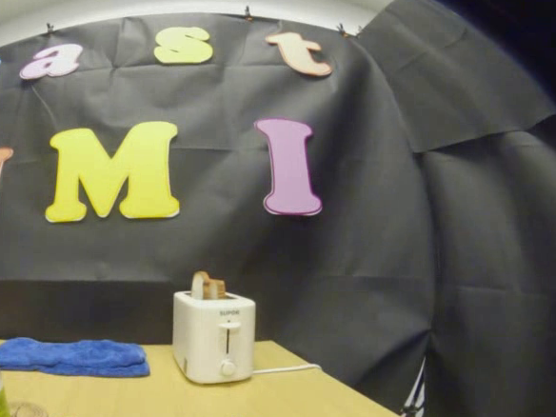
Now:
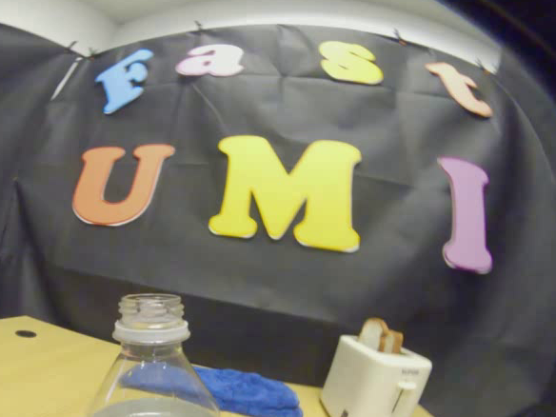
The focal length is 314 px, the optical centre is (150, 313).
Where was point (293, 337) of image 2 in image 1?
[138, 302]
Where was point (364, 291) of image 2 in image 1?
[190, 250]
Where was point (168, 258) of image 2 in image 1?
[13, 252]
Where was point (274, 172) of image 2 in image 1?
[98, 158]
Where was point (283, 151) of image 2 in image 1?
[106, 138]
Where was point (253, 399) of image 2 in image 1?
[102, 361]
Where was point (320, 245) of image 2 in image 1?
[143, 215]
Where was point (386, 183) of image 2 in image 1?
[204, 151]
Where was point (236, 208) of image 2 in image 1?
[67, 196]
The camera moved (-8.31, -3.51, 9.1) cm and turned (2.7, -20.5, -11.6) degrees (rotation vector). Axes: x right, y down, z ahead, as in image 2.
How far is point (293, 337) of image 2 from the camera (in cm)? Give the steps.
In image 1: (138, 302)
Lens distortion: too large to triangulate
Depth ≈ 68.4 cm
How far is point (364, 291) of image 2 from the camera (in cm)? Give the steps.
In image 1: (190, 250)
Lens distortion: too large to triangulate
Depth ≈ 59.9 cm
